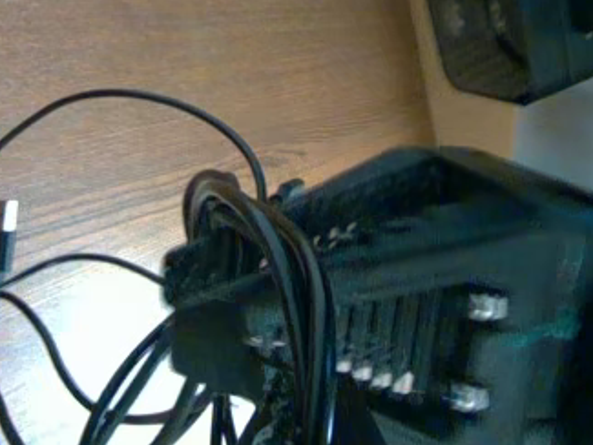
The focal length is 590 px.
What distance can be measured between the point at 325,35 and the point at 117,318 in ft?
1.384

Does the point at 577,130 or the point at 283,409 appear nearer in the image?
the point at 283,409

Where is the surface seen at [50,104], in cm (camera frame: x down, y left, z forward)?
(-8.1, 16.8, 40.9)

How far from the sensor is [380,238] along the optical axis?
0.411ft

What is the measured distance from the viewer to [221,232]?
0.144 m

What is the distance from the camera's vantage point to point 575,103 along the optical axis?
14.6 cm

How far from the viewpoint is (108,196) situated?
0.443 meters

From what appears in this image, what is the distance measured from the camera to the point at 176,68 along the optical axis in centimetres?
50.3

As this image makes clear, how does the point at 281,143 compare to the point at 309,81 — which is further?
the point at 309,81

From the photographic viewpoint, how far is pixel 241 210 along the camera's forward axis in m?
0.114

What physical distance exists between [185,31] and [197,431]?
34.1 cm

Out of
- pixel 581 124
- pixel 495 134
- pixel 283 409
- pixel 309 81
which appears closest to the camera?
pixel 283 409

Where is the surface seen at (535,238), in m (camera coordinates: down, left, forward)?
(0.003, -0.047, 0.114)

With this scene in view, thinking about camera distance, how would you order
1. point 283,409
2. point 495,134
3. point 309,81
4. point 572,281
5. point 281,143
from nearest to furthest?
point 283,409, point 572,281, point 281,143, point 309,81, point 495,134

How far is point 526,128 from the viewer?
0.165 metres

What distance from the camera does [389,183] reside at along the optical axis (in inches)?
6.24

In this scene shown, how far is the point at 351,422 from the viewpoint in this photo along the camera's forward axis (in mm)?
77

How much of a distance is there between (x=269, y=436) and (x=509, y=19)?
0.103 m

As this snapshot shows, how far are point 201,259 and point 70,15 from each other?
349 millimetres

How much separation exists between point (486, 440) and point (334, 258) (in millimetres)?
50

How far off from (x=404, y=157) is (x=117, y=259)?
1.084 ft

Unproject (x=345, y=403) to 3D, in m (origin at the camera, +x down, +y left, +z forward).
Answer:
(0.025, -0.007, 0.082)

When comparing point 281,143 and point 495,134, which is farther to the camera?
point 495,134
